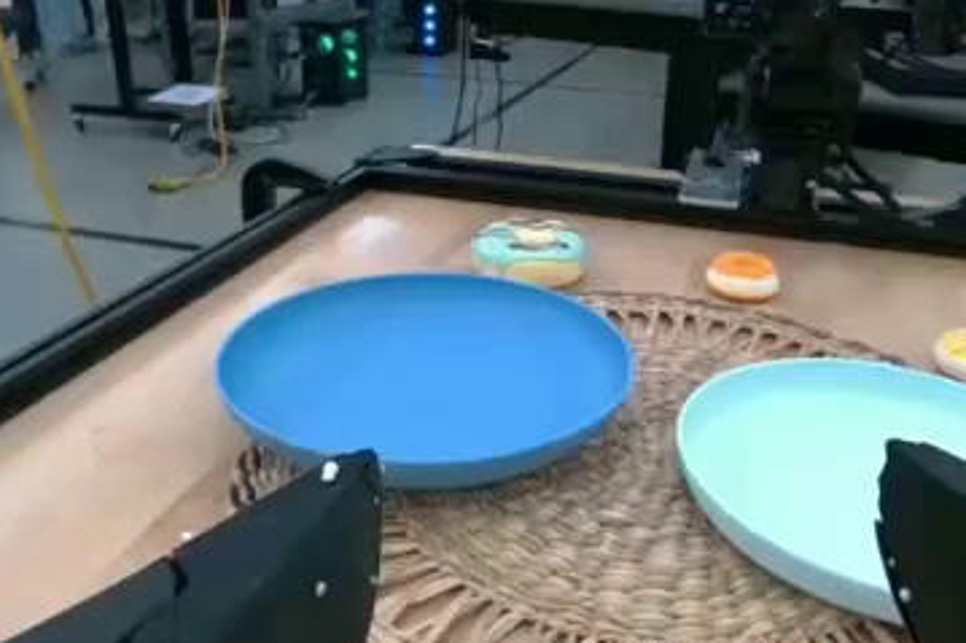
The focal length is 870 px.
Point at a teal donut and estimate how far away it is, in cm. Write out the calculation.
Location: (531, 246)
Endpoints: (473, 238), (584, 260)
Size in pixels = √((584 − 473)² + (260 − 238)²) = 113 px
Real size ≈ 7.8 cm
Distance from the camera = focal length × real size ÷ size in pixels = 870 × 7.8 ÷ 113 = 60.1 cm
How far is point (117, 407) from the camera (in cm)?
42.6
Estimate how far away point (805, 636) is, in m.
0.30
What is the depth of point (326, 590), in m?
0.09
